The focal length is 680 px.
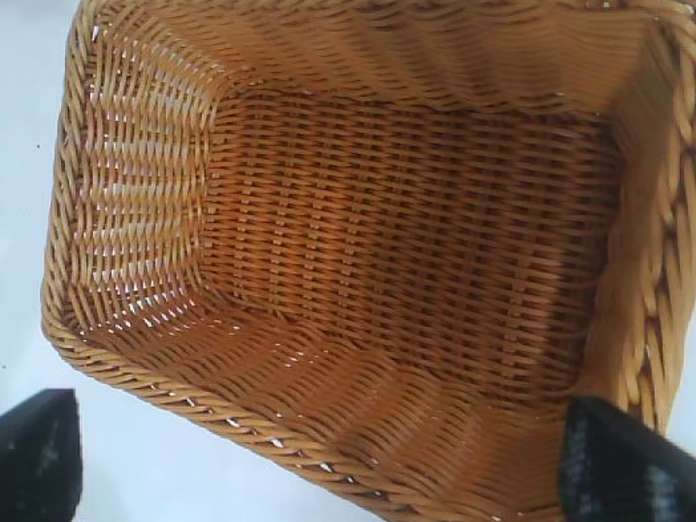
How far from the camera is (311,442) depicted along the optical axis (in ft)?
0.845

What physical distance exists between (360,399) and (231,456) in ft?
0.464

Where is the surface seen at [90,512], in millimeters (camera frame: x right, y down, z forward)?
(-178, 174, 467)

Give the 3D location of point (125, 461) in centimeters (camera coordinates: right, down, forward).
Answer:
(-14.7, 13.3, 44.7)

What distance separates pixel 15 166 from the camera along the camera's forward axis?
492 millimetres

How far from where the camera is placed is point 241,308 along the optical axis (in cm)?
36.8

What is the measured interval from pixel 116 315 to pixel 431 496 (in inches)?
7.51

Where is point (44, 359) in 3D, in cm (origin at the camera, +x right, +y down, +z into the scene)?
(-21.8, 7.1, 48.4)

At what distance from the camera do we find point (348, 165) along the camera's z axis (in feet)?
1.089

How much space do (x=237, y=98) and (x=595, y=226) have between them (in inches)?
7.63

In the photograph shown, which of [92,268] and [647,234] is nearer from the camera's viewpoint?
[647,234]

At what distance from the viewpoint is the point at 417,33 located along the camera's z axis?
9.81 inches

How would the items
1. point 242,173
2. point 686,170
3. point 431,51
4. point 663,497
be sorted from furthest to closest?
point 242,173
point 431,51
point 686,170
point 663,497

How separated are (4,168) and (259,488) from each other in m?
0.306

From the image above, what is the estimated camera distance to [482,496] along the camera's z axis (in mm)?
233

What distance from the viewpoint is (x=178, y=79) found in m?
0.343

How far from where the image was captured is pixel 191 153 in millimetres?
366

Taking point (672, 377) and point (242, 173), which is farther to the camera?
point (242, 173)

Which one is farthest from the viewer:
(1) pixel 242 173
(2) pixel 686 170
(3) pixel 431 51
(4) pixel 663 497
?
(1) pixel 242 173

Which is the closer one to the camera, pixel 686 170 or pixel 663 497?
pixel 663 497

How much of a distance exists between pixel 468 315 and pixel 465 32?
12.2 cm

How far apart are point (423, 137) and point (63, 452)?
0.235 meters

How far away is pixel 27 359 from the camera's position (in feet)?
1.621
